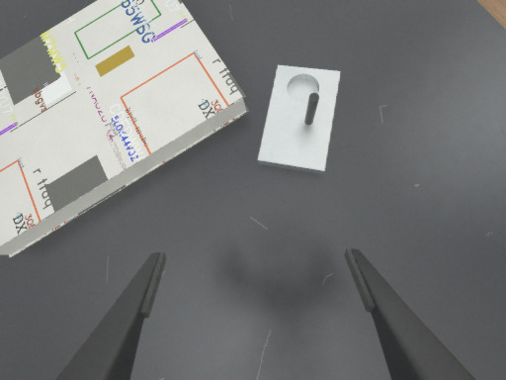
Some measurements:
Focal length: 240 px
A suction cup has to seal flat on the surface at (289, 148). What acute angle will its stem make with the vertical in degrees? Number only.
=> 0
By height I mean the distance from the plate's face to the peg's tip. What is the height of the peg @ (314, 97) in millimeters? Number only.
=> 30
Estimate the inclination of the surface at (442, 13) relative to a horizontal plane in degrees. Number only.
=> 0
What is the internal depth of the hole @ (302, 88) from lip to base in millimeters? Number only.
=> 6
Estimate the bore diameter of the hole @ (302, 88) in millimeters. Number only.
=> 23
